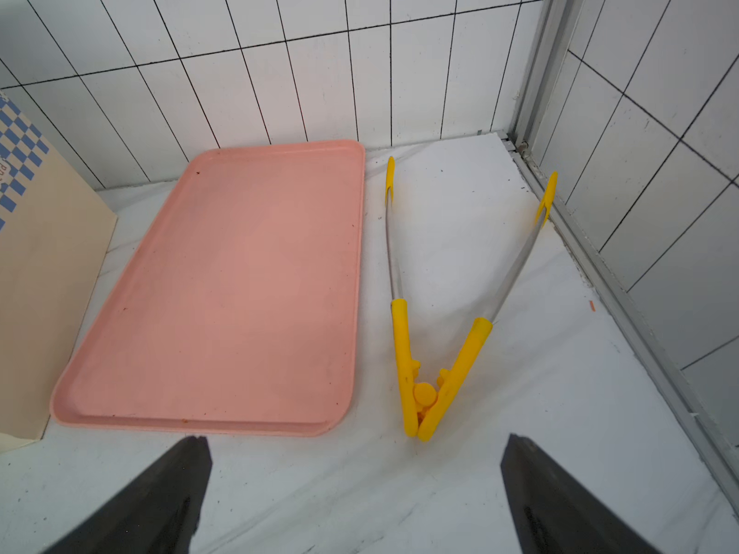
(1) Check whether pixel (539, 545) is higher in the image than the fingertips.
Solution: No.
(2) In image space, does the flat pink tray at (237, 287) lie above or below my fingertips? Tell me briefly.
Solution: The flat pink tray at (237, 287) appears above the fingertips in the shot.
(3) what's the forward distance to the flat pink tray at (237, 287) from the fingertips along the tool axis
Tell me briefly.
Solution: Approx. 227 millimeters.
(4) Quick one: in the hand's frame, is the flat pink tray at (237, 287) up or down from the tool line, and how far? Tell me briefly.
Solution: Shift 68 millimeters down.
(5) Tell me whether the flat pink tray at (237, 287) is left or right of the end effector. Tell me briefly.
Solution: Left, no doubt.
